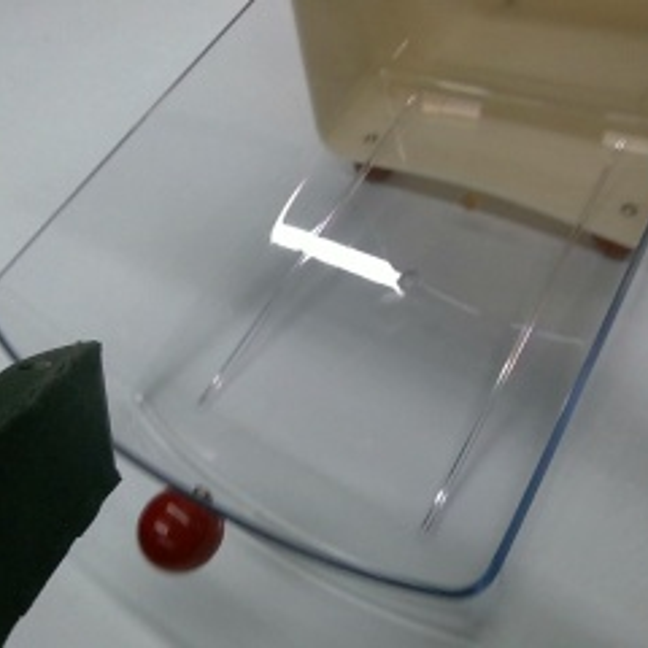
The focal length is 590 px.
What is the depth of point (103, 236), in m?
0.242
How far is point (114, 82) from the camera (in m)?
0.328
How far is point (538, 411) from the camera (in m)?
0.162
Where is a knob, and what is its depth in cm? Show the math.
Location: (179, 527)
Edges: (139, 530), (222, 530)
Size in the image = 222 - 139 = 83 px
Actual size ≈ 1.7 cm
Distance = focal length * actual size / size in the image = 590 * 1.7 / 83 = 12.1 cm
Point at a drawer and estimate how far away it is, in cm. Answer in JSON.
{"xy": [357, 352], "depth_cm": 18.4}
